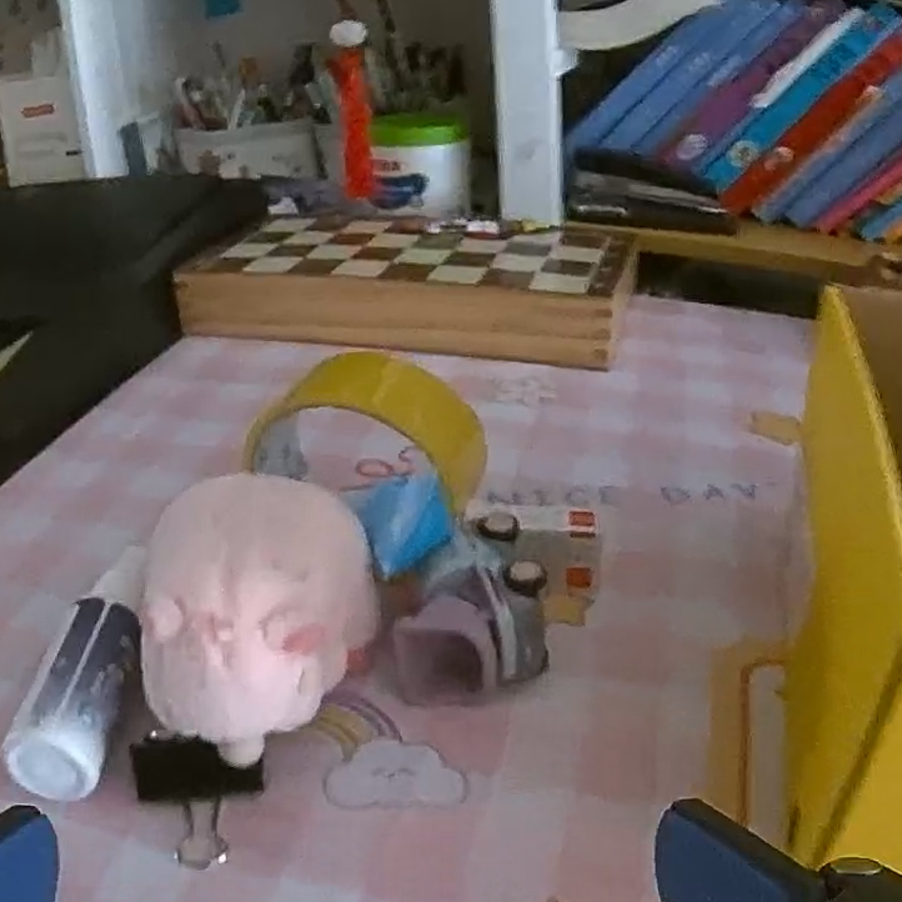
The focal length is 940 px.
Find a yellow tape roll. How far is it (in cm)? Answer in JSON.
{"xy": [375, 386], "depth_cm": 34.8}
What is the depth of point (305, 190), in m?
0.80
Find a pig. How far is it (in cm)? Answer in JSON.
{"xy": [257, 584], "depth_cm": 26.3}
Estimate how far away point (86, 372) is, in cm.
54.6
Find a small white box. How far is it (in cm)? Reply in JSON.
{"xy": [35, 104], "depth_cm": 80.3}
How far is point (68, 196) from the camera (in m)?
0.73
